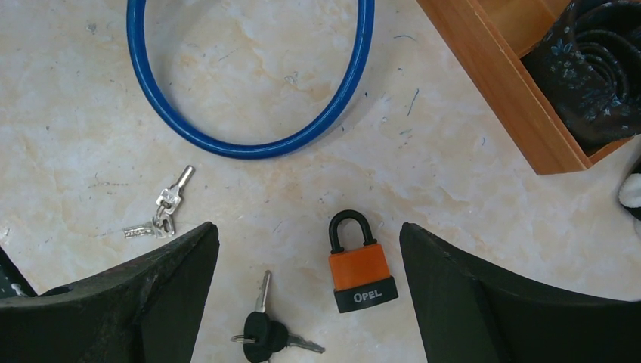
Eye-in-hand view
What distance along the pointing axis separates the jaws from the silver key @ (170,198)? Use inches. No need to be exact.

3 in.

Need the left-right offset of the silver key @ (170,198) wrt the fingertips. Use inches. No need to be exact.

Left: 5 in.

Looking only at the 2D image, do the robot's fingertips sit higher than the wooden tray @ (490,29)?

No.

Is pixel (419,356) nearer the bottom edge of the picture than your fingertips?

Yes.

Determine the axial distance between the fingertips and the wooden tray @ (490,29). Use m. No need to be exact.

0.14 m.

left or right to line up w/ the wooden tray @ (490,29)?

Right.

